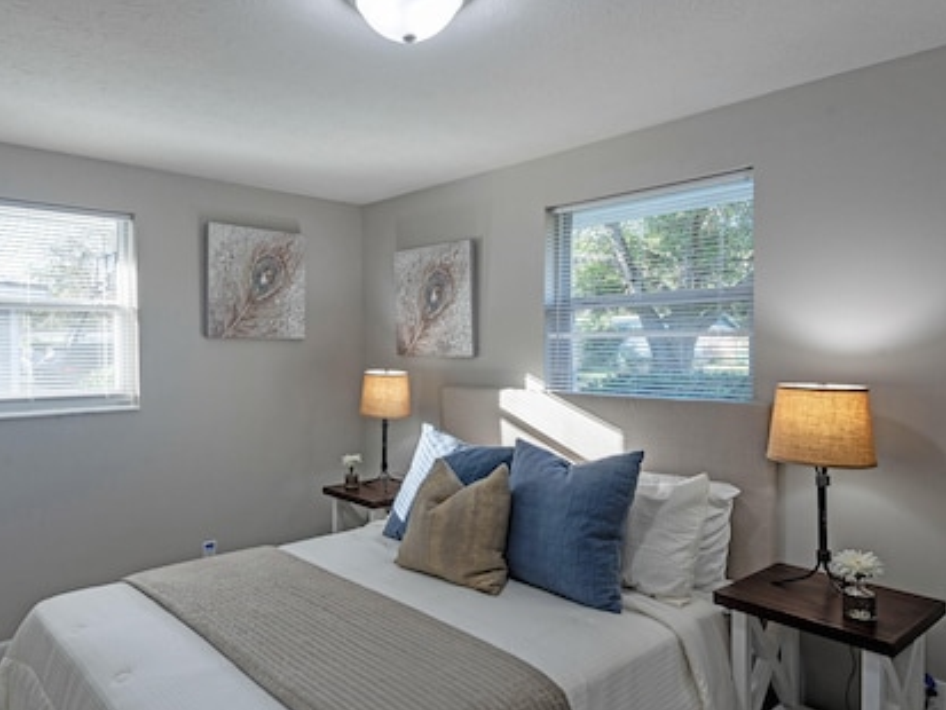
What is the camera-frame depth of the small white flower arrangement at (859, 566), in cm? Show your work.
Edge pixels: (829, 566), (883, 566)
Real size parallel to the image plane ~ 15.7 cm
Apparent size = 883 - 829 = 54 px
Focal length ~ 680 px
Distance = focal length * real size / apparent size = 680 * 15.7 / 54 = 197.7 cm
